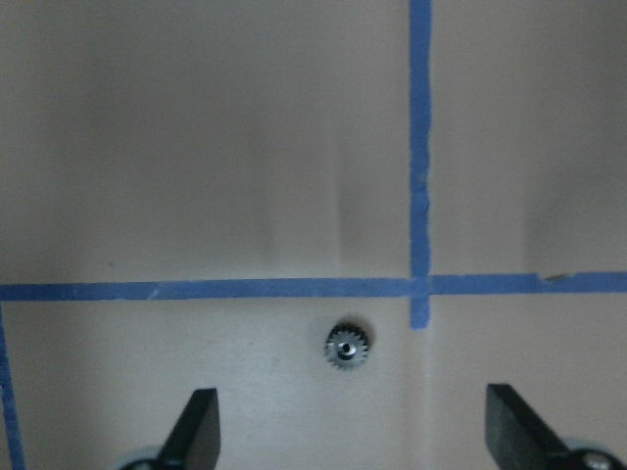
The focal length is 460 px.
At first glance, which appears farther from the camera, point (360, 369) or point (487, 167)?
point (360, 369)

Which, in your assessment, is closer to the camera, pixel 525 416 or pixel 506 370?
pixel 525 416

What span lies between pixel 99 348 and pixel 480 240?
0.699ft

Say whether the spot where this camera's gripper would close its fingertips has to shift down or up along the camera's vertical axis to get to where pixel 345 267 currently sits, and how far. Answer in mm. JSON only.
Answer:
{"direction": "up", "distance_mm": 41}

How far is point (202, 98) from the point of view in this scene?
22.5cm

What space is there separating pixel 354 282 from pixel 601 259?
11.5cm

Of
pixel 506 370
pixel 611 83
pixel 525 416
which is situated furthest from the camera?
pixel 506 370

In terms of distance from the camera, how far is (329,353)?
0.233m

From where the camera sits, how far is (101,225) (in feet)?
0.801

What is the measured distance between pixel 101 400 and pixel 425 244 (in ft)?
0.667

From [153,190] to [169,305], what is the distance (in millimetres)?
62

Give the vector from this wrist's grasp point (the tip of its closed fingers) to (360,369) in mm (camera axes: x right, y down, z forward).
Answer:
(11, 12, 76)

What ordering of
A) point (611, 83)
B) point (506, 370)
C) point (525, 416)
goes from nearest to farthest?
point (525, 416)
point (611, 83)
point (506, 370)

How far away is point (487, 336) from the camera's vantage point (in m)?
0.224

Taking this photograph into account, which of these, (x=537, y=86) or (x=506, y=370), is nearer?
(x=537, y=86)

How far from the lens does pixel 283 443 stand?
25.0 centimetres

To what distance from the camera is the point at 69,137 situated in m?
0.239

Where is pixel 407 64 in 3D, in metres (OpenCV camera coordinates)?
(0.042, -0.078, 0.208)

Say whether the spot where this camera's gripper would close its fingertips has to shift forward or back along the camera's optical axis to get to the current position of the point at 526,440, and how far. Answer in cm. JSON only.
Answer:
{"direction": "back", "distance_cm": 4.8}

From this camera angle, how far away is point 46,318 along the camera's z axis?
259 millimetres

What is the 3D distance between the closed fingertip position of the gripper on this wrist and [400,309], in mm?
77

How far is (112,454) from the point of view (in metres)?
0.267

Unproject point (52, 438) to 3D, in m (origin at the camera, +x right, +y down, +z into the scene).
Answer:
(-0.158, 0.122, 0.272)

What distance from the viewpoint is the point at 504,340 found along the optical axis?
0.732 feet

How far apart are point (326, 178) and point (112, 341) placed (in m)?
0.151

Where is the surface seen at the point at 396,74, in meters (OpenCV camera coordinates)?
(0.037, -0.074, 0.210)

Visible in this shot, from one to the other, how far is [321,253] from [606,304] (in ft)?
0.448
